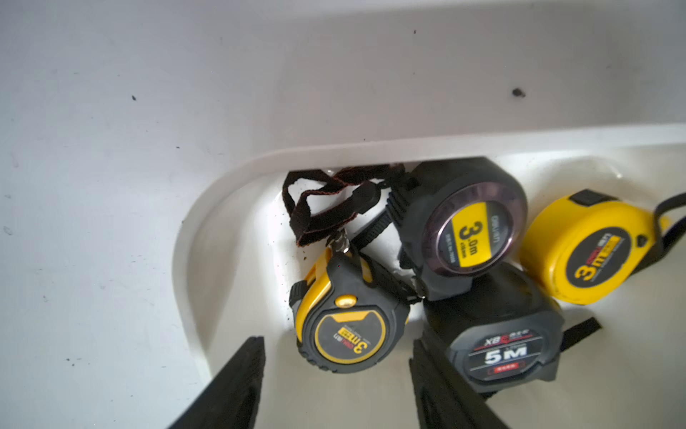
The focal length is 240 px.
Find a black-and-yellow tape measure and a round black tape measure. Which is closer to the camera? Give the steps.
Black-and-yellow tape measure: pixel (348, 302), depth ≈ 12.1 cm
Round black tape measure: pixel (458, 203), depth ≈ 10.0 cm
Comparison: 10.0 < 12.1
Answer: round black tape measure
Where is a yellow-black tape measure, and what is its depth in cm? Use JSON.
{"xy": [594, 238], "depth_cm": 12.0}
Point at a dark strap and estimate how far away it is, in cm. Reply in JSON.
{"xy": [313, 228], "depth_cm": 11.9}
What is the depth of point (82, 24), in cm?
11.8
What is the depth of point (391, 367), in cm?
16.7
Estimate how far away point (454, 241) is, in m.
0.107
